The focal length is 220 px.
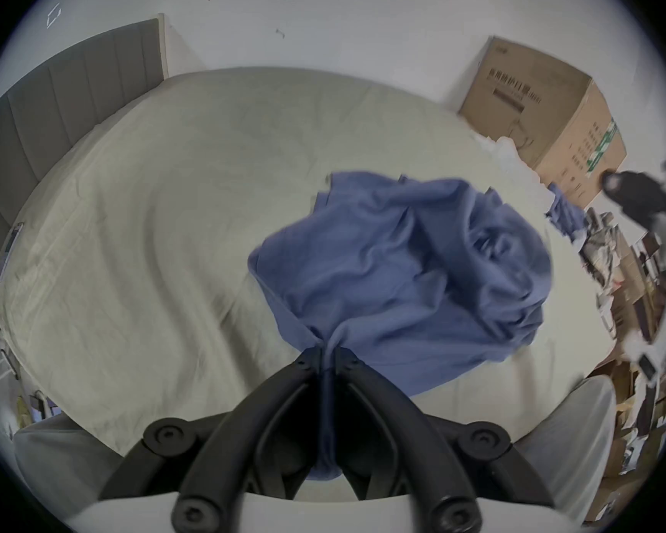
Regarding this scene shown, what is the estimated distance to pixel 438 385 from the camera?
0.170 m

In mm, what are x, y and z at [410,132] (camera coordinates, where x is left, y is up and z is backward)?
(-183, 310, -426)

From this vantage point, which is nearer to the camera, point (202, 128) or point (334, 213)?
point (334, 213)

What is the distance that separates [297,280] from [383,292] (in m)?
0.079

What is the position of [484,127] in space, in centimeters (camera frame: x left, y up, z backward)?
(-66.2, 59.0, -66.2)

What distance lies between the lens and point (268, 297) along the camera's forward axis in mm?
175

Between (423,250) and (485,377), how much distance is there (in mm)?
162

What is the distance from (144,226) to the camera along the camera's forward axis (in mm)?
183

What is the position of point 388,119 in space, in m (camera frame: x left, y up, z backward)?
(-0.137, 0.356, -0.443)

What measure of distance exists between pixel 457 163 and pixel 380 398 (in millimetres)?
509

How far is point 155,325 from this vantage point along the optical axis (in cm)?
14.3

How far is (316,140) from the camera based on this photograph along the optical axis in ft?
1.055

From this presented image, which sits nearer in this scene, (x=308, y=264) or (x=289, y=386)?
(x=289, y=386)

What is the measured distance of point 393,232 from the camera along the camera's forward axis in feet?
0.768

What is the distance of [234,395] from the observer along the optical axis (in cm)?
13.5

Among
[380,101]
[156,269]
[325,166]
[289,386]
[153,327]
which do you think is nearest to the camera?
[289,386]

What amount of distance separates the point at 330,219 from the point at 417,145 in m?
0.330

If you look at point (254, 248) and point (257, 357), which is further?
point (254, 248)

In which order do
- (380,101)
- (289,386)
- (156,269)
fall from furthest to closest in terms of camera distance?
(380,101) → (156,269) → (289,386)

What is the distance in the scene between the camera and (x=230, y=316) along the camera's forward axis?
0.540 feet

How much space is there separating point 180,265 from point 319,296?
135 mm

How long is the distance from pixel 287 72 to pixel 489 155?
79.3 centimetres

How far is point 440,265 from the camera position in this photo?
0.221 meters
